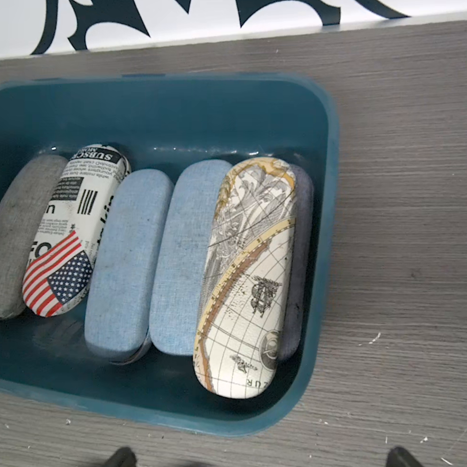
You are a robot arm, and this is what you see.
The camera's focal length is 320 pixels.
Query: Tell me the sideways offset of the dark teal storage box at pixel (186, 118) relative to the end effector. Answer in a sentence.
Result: The lateral offset of the dark teal storage box from the gripper fingertips is 3.0 inches left.
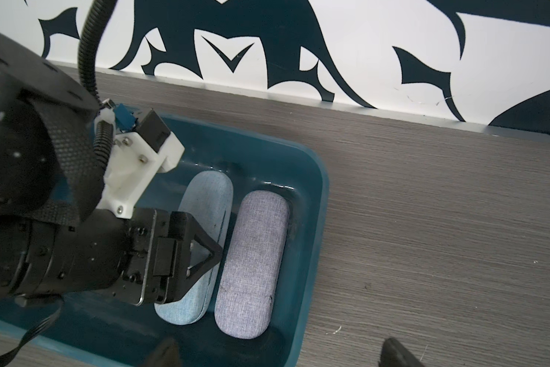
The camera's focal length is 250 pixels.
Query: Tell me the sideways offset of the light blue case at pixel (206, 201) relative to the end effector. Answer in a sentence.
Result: The lateral offset of the light blue case at pixel (206, 201) from the gripper fingertips is 3.5 inches left.
